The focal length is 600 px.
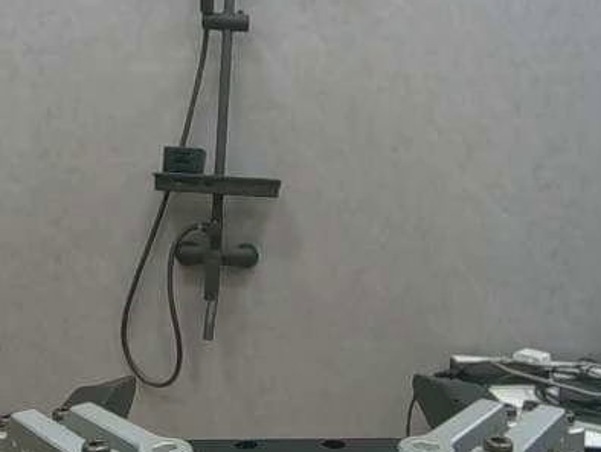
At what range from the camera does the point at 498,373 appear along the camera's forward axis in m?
1.242

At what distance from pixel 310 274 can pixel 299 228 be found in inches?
4.51

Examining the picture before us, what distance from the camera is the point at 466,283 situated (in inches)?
58.80

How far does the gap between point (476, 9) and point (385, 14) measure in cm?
21.2

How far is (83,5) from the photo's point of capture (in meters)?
1.399

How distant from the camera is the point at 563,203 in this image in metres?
1.495

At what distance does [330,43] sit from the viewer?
1.439 meters

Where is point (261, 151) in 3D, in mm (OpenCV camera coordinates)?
(-94, -176, 1445)

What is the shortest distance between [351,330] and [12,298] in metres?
0.843

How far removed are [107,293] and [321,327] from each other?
0.532 m

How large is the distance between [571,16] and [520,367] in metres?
0.819

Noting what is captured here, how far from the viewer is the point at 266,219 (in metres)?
1.455

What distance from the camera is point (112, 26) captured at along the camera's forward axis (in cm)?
140.5

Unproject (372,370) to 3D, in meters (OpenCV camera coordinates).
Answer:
(0.177, 0.357, 1.493)

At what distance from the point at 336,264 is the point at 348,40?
0.531 m

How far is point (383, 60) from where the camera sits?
1449 millimetres

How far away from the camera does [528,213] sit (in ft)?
4.893

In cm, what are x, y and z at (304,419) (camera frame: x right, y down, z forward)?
(0.9, 48.3, 149.1)
